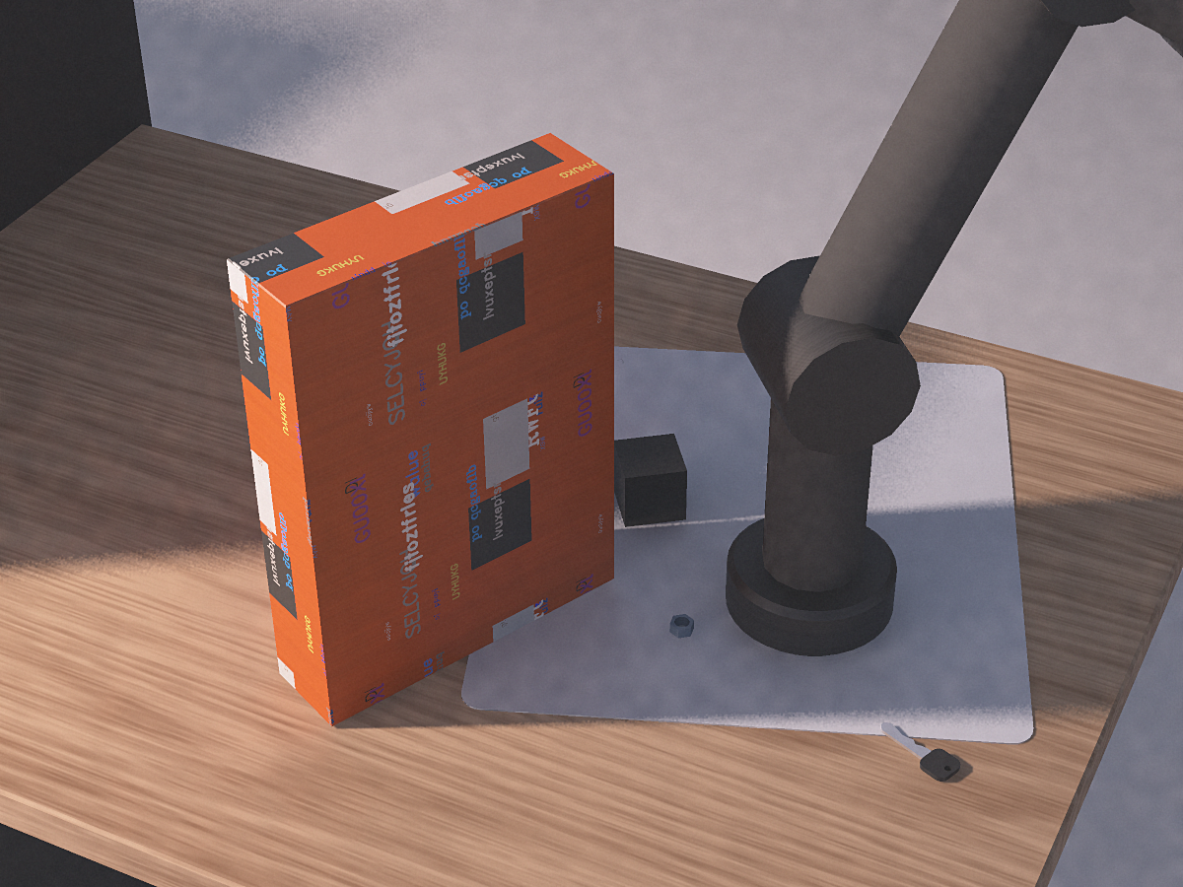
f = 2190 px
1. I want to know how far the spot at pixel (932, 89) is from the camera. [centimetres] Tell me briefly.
110cm, roughly.
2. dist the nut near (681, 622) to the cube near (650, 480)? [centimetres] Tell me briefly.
Approximately 10cm.
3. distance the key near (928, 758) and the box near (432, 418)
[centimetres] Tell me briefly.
33cm
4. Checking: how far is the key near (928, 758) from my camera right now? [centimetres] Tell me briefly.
The key near (928, 758) sits about 120cm away.
